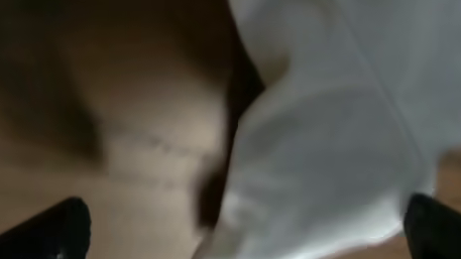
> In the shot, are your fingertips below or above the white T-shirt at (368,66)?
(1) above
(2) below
(2)
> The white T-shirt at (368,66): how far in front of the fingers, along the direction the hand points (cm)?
2.6 cm
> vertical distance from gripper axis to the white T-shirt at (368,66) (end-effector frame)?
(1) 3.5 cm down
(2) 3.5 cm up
(2)
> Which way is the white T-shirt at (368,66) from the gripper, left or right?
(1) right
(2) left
(1)
